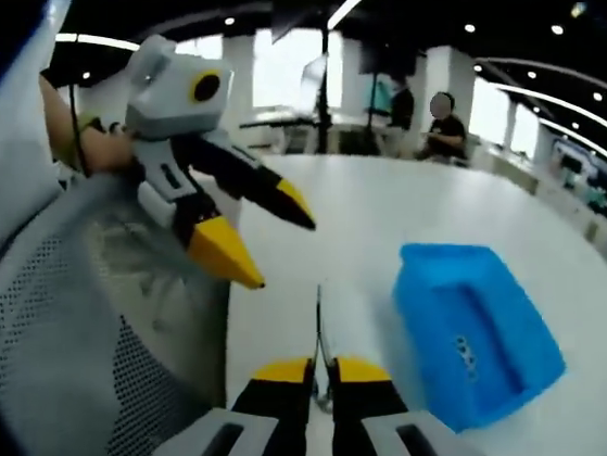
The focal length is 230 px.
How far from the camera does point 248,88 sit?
11.162ft

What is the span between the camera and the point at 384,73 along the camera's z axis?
1428mm

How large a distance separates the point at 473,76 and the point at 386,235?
13.785ft

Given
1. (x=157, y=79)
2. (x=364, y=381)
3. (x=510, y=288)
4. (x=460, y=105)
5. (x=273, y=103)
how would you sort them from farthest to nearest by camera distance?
(x=273, y=103) > (x=460, y=105) > (x=510, y=288) > (x=157, y=79) > (x=364, y=381)

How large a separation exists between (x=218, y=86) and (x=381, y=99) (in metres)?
1.890

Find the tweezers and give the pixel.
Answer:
(319, 320)

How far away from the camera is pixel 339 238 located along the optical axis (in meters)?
0.306

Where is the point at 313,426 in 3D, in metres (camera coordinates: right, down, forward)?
(0.004, 0.132, 0.112)

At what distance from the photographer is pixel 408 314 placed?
0.179 m

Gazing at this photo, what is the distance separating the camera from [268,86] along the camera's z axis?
3.414 metres

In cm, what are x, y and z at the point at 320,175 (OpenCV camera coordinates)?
(4.0, -12.4, 53.1)

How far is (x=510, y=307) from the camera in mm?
147

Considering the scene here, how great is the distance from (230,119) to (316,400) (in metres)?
4.318

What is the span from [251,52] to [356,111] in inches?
85.66

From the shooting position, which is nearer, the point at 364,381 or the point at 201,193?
the point at 364,381

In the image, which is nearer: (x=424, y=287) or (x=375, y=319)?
(x=424, y=287)

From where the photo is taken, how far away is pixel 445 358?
11.2 cm

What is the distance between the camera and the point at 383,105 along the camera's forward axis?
161.7cm
